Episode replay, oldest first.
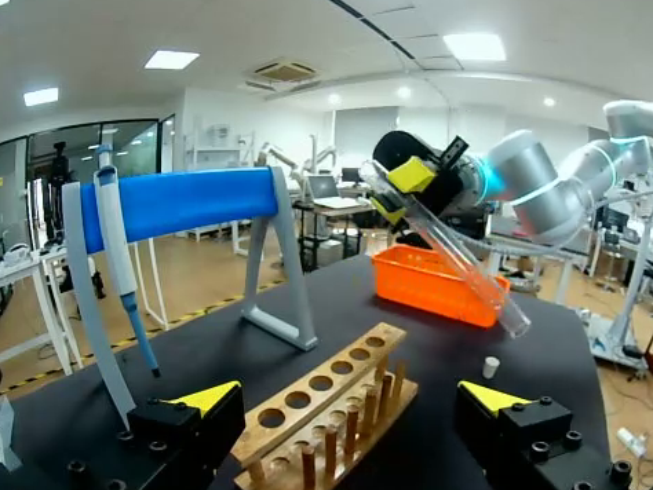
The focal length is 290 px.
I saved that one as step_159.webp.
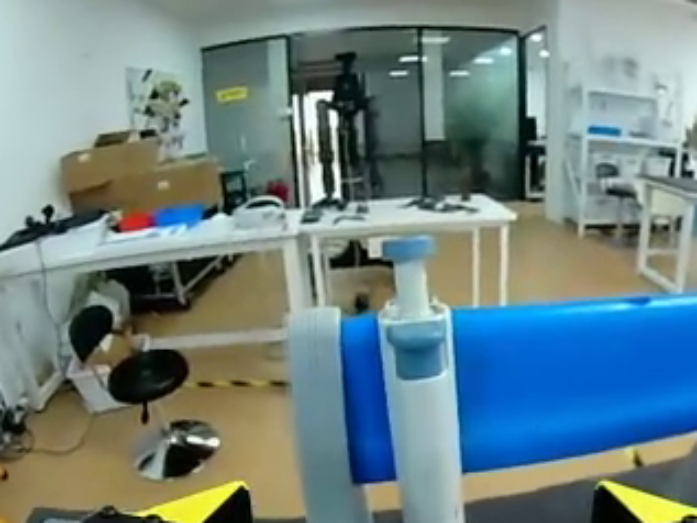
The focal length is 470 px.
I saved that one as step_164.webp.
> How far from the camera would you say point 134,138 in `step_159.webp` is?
14.8 ft.
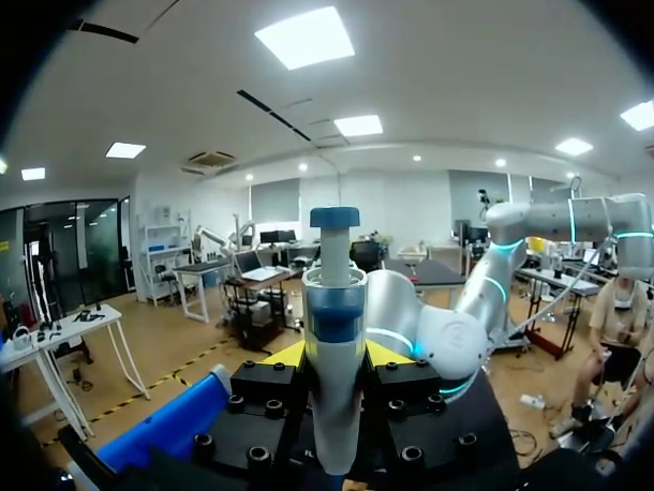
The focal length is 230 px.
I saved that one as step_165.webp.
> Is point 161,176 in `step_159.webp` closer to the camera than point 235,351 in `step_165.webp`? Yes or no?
Yes.
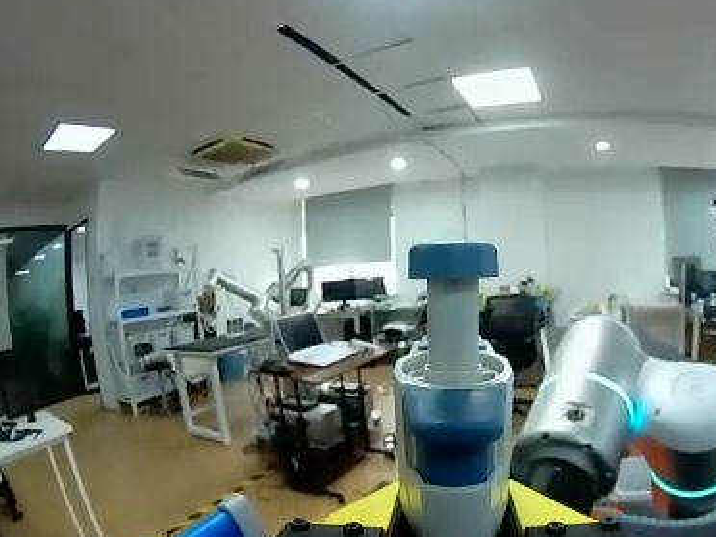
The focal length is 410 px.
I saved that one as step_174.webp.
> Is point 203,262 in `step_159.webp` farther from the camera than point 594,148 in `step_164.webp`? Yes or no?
No.
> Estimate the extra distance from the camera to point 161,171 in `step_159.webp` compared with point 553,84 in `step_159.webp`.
9.2 ft.
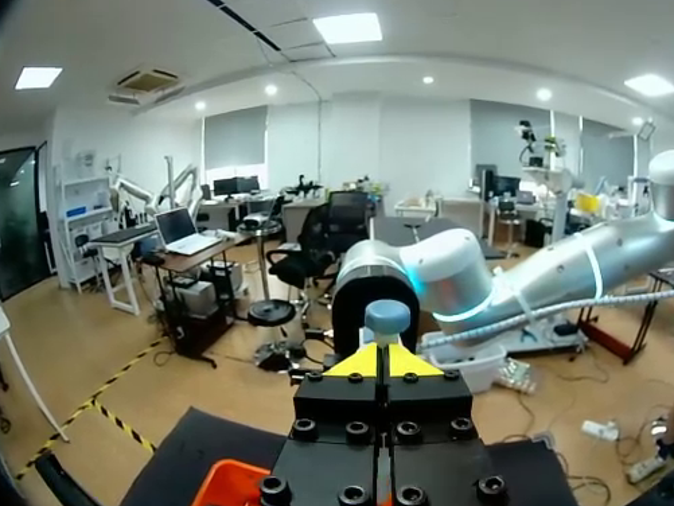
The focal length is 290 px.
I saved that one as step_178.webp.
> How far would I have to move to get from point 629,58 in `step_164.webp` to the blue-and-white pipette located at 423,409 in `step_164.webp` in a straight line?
16.5 ft.
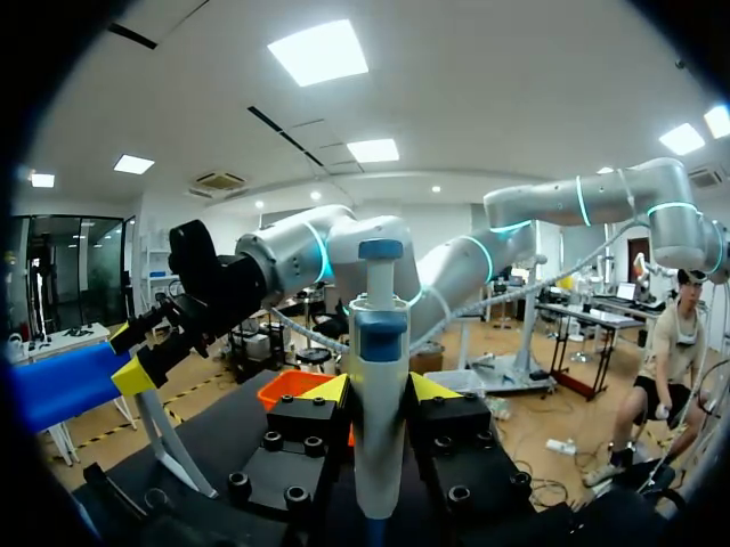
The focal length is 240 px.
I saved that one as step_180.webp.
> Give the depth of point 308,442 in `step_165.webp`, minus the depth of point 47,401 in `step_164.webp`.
-5.5 ft.
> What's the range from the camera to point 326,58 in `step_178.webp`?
9.5 ft.
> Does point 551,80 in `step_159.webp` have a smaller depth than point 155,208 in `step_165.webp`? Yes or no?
Yes.
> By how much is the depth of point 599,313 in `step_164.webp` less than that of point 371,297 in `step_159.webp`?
1.5 ft.
